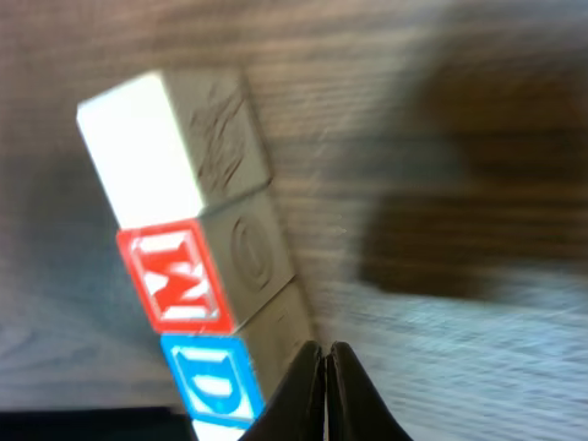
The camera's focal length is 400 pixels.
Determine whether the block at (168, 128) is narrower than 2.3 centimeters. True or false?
False.

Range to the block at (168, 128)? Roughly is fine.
8 centimeters or so.

